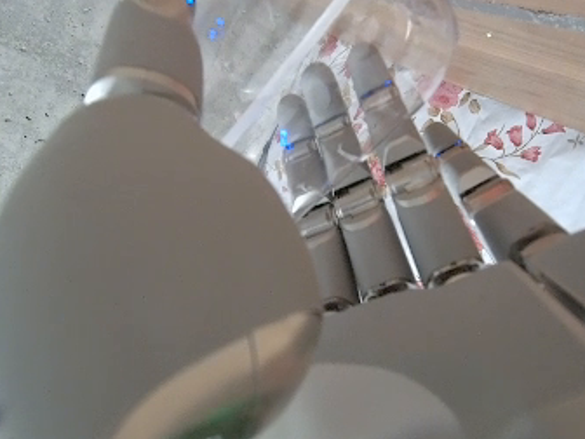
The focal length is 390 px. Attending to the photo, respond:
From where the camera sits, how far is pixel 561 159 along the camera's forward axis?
0.458 meters

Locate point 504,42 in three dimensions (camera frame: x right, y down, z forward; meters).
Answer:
(0.181, -0.139, 0.319)

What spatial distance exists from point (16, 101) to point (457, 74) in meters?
0.707

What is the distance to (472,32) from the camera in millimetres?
335

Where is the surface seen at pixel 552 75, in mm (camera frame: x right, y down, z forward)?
(228, -116, 325)

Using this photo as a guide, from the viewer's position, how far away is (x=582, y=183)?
440 mm

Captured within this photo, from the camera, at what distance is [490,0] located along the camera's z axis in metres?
0.265

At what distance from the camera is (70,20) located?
2.134 feet

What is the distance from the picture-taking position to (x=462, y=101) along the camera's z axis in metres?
0.564

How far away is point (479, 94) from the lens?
1.792 ft

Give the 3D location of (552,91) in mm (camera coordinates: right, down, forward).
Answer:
(253, -114, 362)

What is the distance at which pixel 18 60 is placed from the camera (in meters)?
0.643

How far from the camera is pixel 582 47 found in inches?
10.01
